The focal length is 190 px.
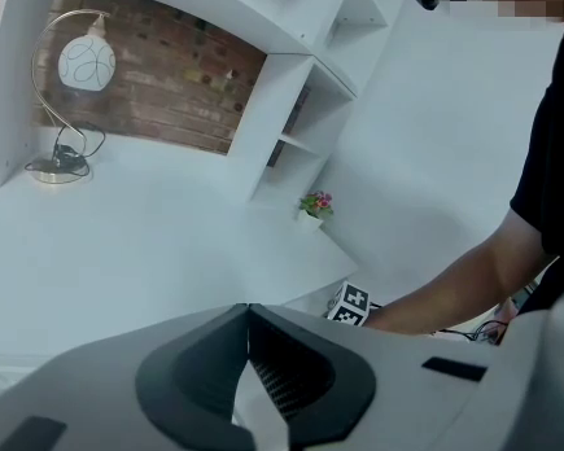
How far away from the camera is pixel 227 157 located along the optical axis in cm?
73.8

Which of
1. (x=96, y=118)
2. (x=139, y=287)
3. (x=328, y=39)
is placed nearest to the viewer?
(x=139, y=287)

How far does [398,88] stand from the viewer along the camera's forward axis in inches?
27.53

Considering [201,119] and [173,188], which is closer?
[173,188]

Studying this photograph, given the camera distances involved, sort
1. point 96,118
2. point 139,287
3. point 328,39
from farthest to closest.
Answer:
point 328,39 → point 96,118 → point 139,287

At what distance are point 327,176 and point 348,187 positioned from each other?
4.94 inches

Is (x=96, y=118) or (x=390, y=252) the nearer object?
(x=96, y=118)

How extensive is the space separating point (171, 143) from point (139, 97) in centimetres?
21.6

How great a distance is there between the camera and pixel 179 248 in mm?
369

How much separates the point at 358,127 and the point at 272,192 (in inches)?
20.13

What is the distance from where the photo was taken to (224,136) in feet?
2.549

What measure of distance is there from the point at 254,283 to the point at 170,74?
714 millimetres

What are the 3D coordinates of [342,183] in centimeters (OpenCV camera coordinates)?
(29.5, -19.7, 92.4)

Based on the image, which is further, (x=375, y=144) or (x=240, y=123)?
(x=375, y=144)

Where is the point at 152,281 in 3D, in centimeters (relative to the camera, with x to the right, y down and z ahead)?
(-21.3, 10.1, 28.0)

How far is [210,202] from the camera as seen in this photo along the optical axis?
56.6 centimetres

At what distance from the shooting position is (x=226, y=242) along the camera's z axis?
1.503 ft

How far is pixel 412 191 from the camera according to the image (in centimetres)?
72.5

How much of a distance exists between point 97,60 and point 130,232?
0.386 m

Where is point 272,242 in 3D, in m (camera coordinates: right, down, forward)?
(-0.025, 0.050, 0.559)

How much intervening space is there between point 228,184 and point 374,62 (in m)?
0.744

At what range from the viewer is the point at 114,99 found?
1.356 feet

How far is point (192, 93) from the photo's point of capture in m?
0.574
